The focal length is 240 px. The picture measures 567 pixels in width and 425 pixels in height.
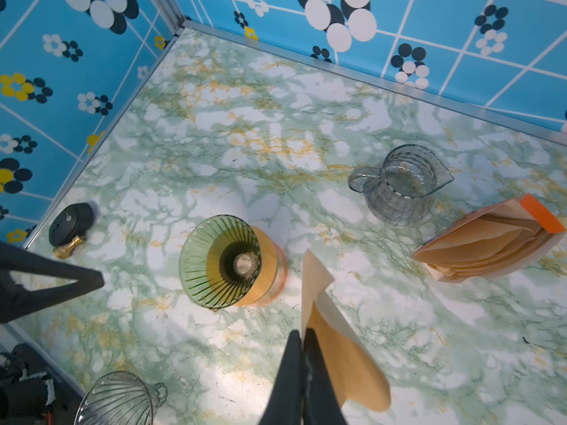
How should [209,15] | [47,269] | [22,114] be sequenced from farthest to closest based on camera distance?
[209,15]
[22,114]
[47,269]

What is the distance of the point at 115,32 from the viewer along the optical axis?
581 millimetres

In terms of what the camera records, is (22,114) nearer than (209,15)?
Yes

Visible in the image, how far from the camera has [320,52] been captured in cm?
52.3

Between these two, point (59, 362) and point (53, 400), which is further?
point (59, 362)

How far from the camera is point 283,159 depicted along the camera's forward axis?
1.525 feet

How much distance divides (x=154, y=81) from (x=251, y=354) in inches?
24.25

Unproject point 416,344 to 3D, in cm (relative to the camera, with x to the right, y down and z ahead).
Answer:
(19.5, 18.2, 33.8)

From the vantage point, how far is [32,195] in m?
0.580

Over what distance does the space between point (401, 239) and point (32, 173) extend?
0.780 metres

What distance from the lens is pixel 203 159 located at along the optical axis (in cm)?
50.6

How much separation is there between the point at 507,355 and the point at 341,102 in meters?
0.468

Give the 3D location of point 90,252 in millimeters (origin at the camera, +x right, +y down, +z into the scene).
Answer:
(-382, 74, 503)

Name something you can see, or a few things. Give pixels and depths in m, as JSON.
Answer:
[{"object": "desk", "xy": [419, 330], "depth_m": 0.342}]

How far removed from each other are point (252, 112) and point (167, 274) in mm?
346

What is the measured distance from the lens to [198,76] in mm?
573

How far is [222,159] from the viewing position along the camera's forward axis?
0.496 m

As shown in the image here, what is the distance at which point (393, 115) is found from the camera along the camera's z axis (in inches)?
17.26
